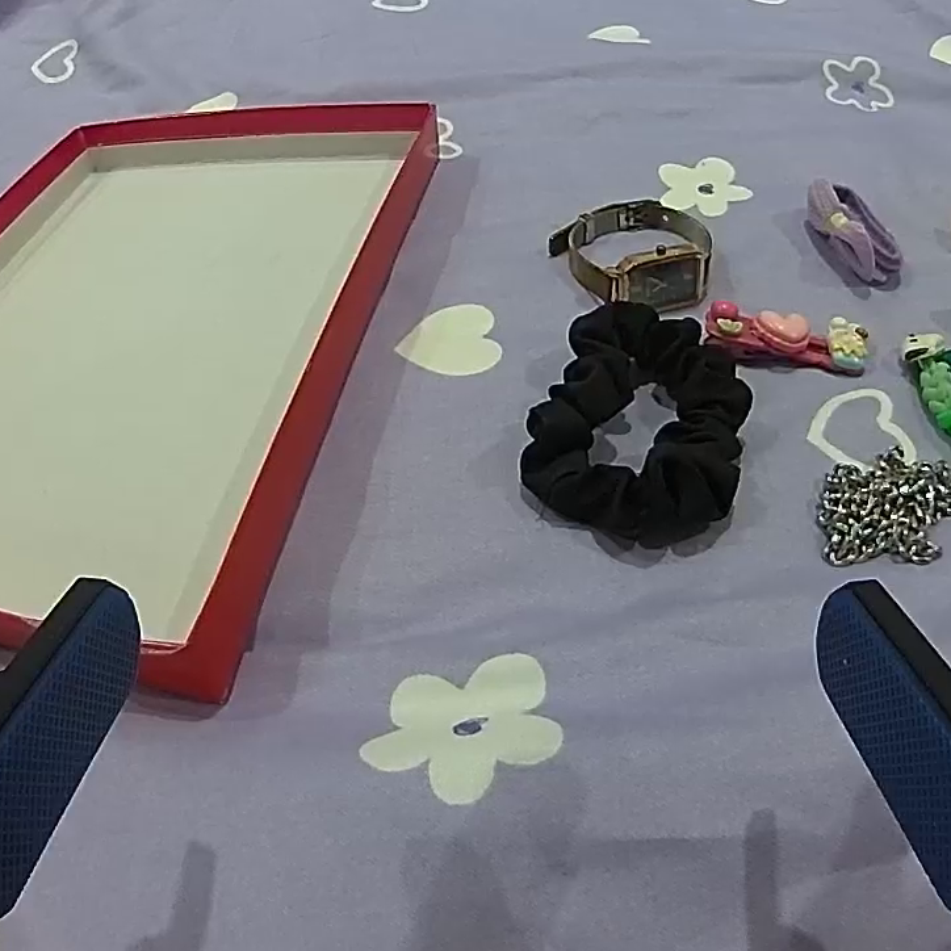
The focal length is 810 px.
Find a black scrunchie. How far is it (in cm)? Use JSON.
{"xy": [687, 478], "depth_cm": 20.1}
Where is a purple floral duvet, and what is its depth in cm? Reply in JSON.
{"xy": [527, 875], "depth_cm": 13.1}
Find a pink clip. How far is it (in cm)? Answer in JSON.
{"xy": [767, 336], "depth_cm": 26.1}
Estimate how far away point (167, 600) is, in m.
0.210
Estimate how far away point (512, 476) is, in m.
0.233
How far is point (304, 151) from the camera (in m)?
0.397
